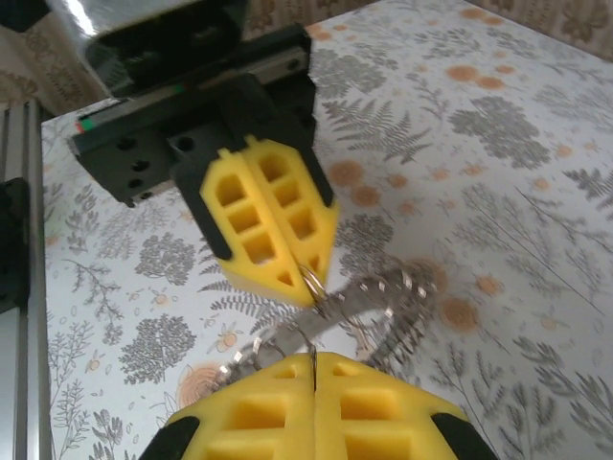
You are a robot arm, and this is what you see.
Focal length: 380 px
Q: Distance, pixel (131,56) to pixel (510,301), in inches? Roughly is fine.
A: 12
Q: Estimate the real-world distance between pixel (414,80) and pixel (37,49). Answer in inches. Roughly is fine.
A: 22
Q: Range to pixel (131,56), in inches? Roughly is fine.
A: 4
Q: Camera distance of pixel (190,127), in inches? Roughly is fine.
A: 6
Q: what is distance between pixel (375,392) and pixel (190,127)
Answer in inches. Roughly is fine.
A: 4
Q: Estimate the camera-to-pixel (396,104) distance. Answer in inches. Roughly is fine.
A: 19
